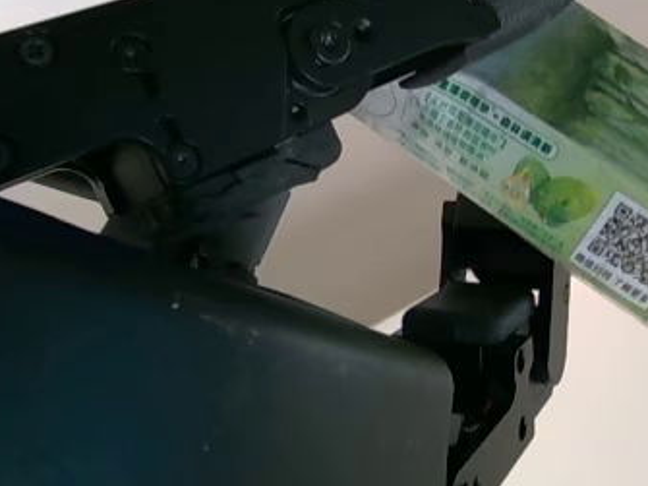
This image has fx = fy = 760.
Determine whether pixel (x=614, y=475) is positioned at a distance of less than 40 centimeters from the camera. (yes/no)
no
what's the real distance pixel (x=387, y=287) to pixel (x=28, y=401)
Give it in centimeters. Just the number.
76.5
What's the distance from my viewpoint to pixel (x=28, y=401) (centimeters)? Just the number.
6.0
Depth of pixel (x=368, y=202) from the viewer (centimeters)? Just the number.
81.9
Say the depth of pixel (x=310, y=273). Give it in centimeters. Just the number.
81.2
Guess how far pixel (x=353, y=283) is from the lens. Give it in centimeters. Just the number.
81.5
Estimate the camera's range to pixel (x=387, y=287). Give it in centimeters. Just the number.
81.8
